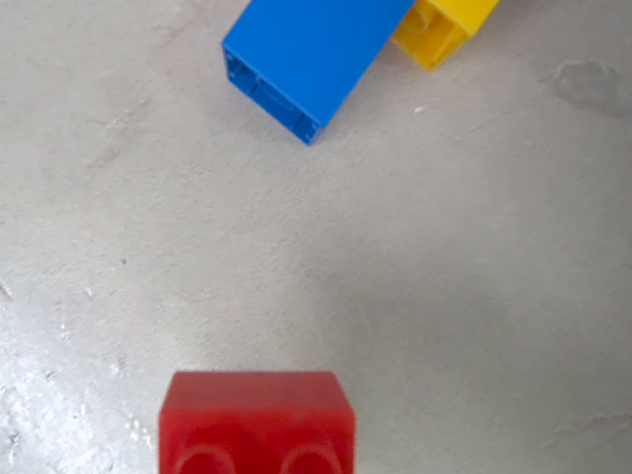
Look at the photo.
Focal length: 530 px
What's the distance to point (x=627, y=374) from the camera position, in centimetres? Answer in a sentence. Looking through the camera, point (x=627, y=374) is about 17.4 centimetres away.
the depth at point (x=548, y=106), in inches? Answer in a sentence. The z-distance from the camera to point (x=548, y=106) is 6.7 inches.
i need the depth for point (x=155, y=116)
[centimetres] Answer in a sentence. Point (x=155, y=116) appears at a camera distance of 15.5 centimetres.
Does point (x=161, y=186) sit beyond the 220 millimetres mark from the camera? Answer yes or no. No
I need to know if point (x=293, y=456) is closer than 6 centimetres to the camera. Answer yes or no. No
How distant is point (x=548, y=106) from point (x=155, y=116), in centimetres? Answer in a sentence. In the real scene, point (x=155, y=116) and point (x=548, y=106) are separated by 11.9 centimetres, point to point.
